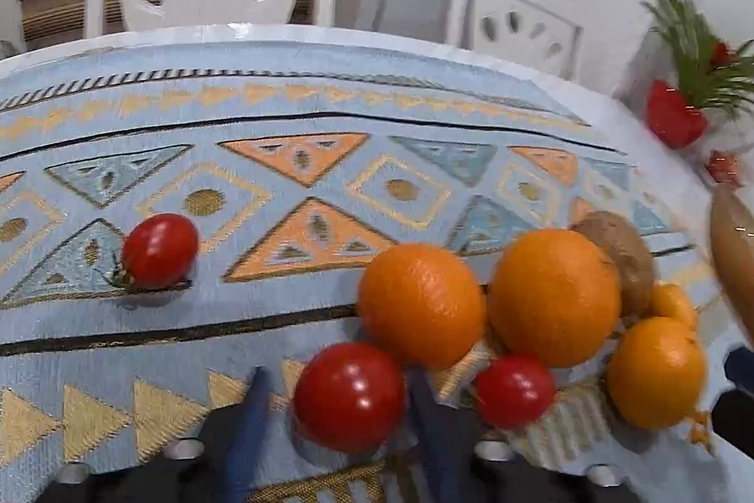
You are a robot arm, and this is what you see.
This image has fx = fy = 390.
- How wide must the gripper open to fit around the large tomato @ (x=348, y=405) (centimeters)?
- Around 3 centimeters across.
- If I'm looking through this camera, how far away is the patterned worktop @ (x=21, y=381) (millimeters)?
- About 102 millimeters from the camera.
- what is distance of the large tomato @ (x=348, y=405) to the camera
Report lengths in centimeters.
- It's roughly 10 centimeters from the lens.
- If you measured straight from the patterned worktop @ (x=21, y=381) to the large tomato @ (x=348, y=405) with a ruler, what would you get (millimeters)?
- Roughly 116 millimeters.
